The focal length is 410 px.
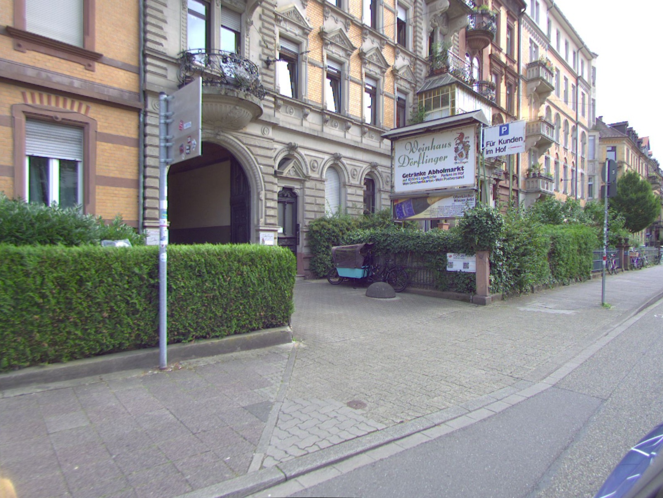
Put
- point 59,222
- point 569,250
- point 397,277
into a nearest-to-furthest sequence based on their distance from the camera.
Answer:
1. point 59,222
2. point 397,277
3. point 569,250

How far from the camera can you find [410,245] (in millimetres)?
11359

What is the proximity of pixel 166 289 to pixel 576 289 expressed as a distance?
43.1 ft

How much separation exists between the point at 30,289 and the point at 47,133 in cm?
655

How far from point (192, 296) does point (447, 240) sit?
748cm

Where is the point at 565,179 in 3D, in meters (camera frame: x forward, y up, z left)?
(35.66, 5.63, -19.73)

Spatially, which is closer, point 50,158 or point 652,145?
point 50,158

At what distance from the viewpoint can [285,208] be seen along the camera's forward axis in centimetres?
1371

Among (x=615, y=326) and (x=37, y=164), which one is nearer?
(x=615, y=326)

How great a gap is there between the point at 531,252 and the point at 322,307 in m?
6.71

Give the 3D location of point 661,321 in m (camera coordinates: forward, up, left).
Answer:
(8.58, -1.40, -6.63)

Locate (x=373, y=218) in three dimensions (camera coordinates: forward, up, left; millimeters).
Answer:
(15421, 1106, -1567)

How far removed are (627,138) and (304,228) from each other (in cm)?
5969

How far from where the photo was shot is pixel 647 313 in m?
9.72

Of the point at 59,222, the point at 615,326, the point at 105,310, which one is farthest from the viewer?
the point at 615,326

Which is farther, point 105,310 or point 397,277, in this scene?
point 397,277

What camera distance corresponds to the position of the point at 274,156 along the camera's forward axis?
13.0m

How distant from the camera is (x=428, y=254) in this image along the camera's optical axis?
36.6 feet

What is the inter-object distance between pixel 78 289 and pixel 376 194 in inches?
555

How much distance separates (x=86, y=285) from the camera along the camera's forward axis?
408 cm

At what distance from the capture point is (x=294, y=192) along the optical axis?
45.7ft

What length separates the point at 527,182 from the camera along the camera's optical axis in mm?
29075

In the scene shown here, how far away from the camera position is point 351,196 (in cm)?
1572
